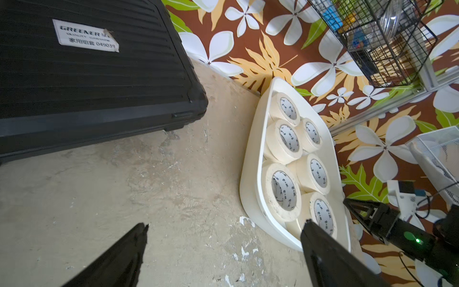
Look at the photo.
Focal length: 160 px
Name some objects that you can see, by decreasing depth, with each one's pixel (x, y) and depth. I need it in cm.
1. white tape roll: [282, 107]; 54.3 cm
2. white tape roll: [307, 132]; 51.5 cm
3. white tape roll: [311, 174]; 44.9 cm
4. white tape roll: [282, 145]; 42.6 cm
5. white tape roll: [315, 207]; 41.2 cm
6. white tape roll: [280, 189]; 39.1 cm
7. white plastic bin: [253, 201]; 31.9 cm
8. clear plastic container: [390, 21]; 29.5 cm
9. black plastic tool case: [54, 96]; 18.1 cm

